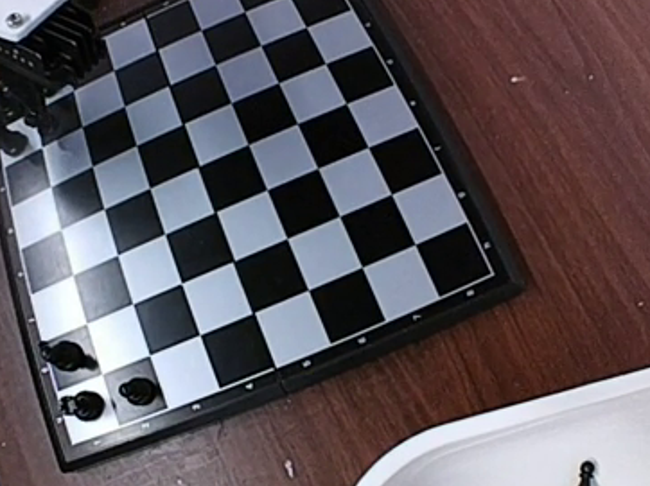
Query: Is the surface at (117, 164) nearer to the camera than the surface at (447, 442), or the other way round?
Result: The surface at (447, 442) is closest.
Query: Tell me how far it is between the surface at (117, 164) and the surface at (395, 69).
Result: Somewhere around 7 inches.
Query: Report the point-to-point distance between the surface at (218, 56) and the surface at (482, 372).
Result: The distance is about 10 inches.
Query: Could you estimate how far the surface at (218, 56) is from the camera?
Result: Somewhere near 15 inches.
Query: How far does the surface at (482, 372) lie from the point of view of this shot?
Result: 13 inches.
Query: Checking: how far is the surface at (395, 69) from my camera right now?
Result: Estimated at 14 inches.
Query: the depth at the surface at (417, 146)?
Result: Maybe 14 inches.
